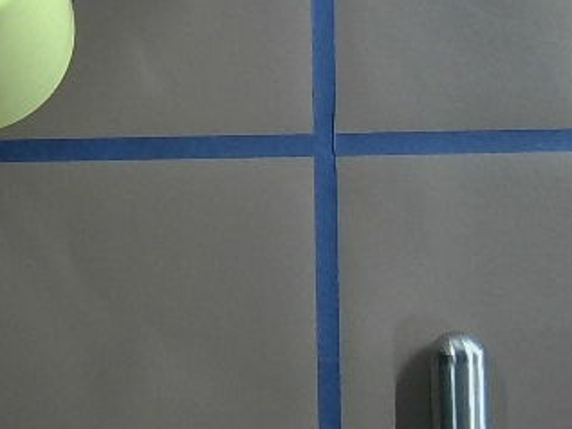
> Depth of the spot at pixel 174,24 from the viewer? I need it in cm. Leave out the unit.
36.2
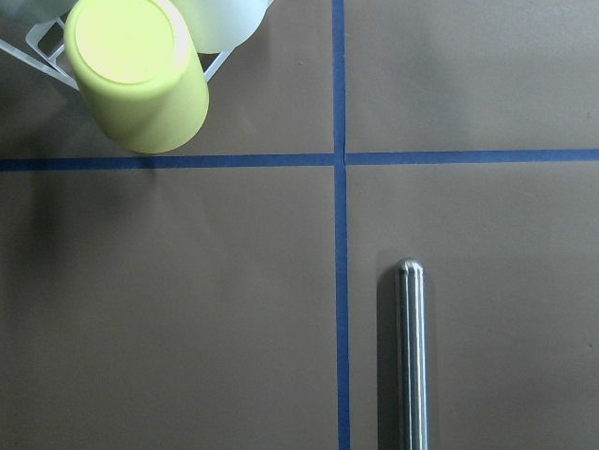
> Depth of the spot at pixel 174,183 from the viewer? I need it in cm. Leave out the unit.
35.8
